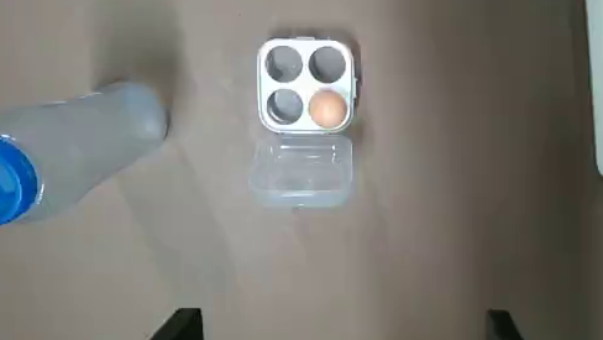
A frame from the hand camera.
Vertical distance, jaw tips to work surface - 424 millimetres.
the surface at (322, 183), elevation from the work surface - 109 millimetres.
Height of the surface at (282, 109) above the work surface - 15 millimetres.
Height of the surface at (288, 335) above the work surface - 0 millimetres.
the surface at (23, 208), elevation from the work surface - 237 millimetres.
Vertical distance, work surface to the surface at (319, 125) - 40 millimetres.
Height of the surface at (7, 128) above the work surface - 211 millimetres.
